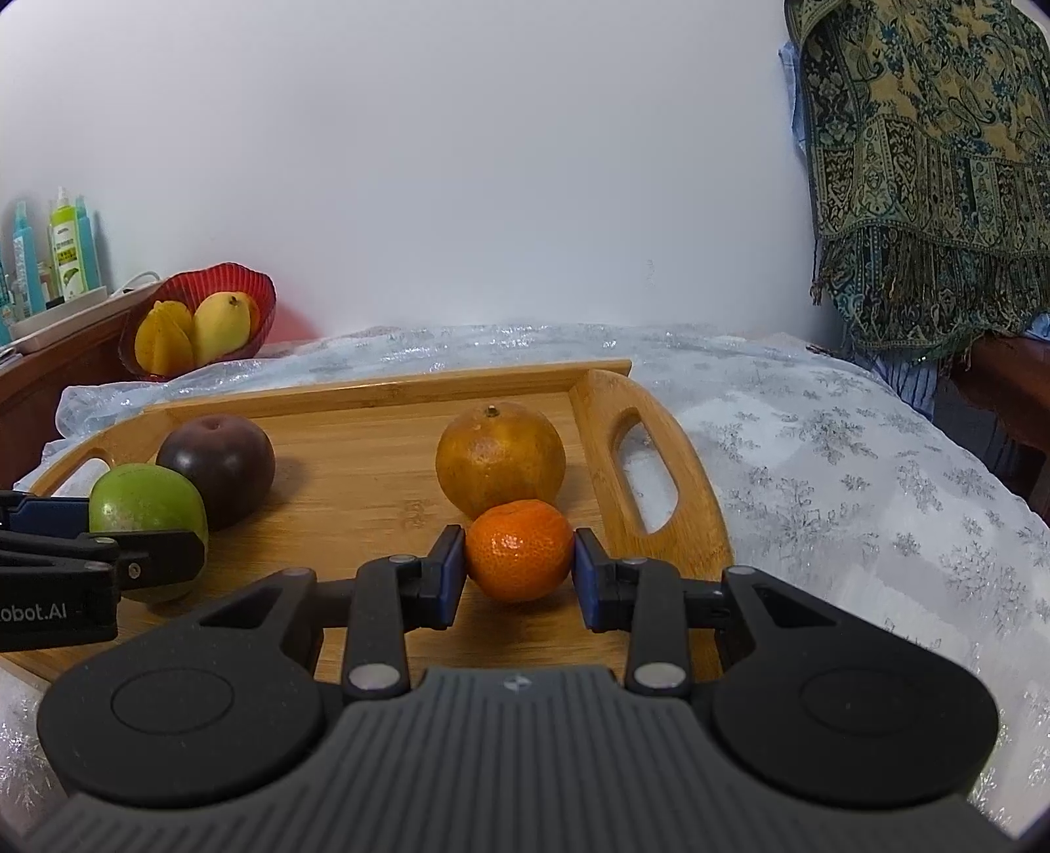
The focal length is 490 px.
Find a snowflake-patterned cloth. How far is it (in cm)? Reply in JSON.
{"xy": [840, 490], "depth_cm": 21.5}
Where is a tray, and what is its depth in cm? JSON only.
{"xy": [355, 493], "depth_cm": 23.0}
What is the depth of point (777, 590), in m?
0.08
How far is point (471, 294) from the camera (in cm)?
61.5
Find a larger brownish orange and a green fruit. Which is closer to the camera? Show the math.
Larger brownish orange: pixel (501, 451), depth ≈ 18.0 cm
Green fruit: pixel (136, 496), depth ≈ 14.0 cm
Depths: 14.0 < 18.0
Closer: green fruit
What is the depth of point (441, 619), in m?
0.10
